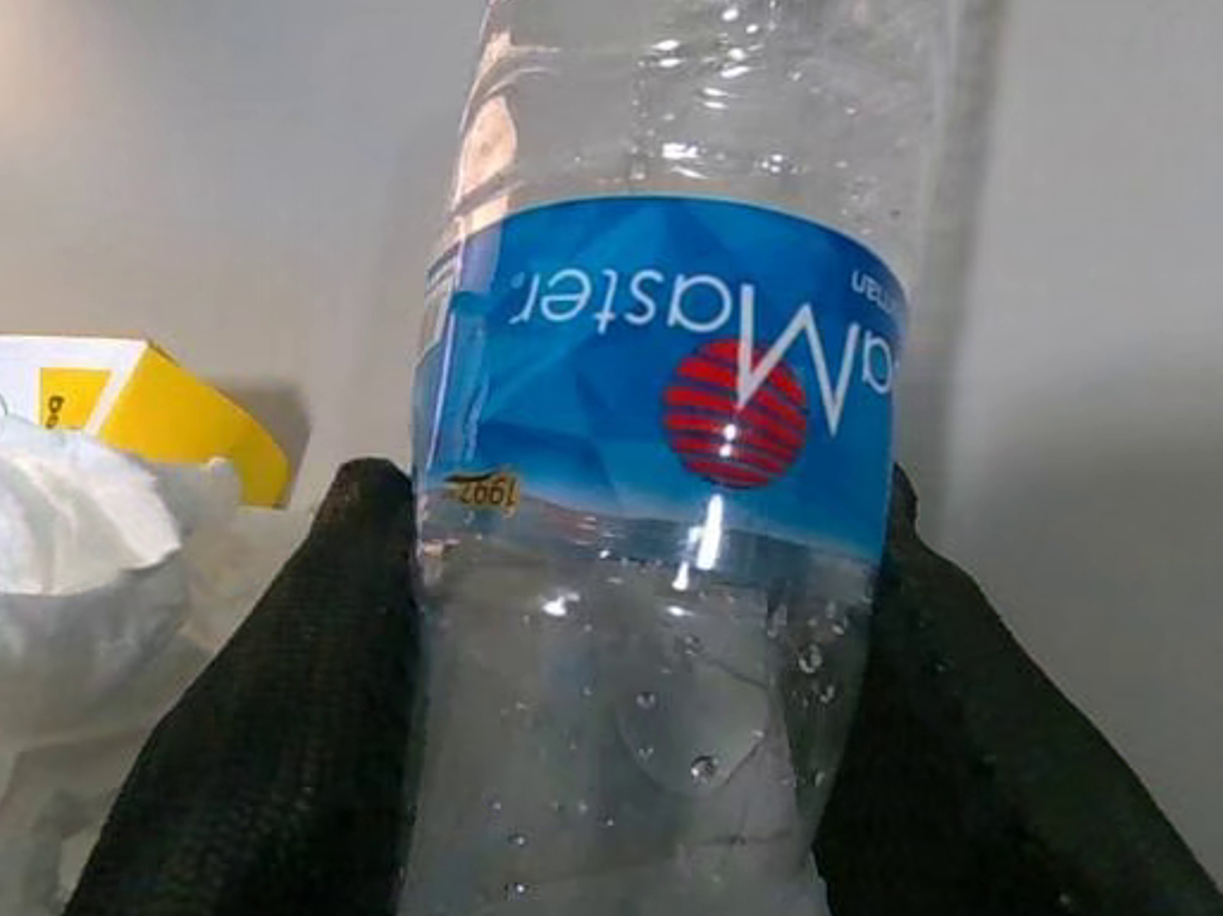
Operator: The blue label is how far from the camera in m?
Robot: 0.071 metres
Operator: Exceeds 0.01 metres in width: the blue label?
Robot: Yes
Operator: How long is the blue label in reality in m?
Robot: 0.040 metres
